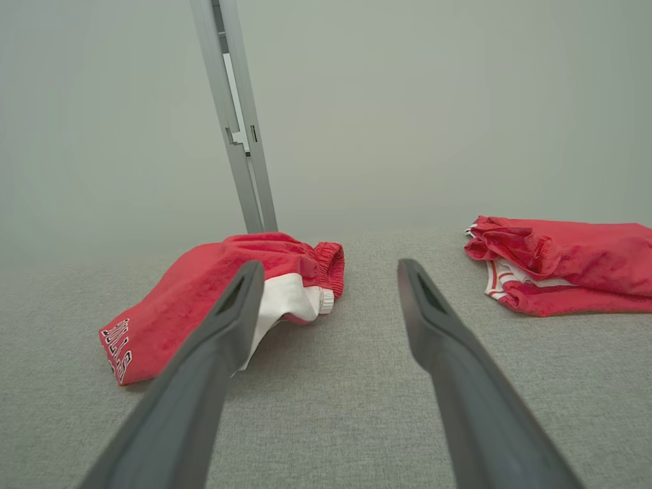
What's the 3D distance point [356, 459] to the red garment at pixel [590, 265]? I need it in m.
0.261
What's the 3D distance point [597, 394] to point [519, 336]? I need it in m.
0.063
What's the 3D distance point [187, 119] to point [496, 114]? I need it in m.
0.648
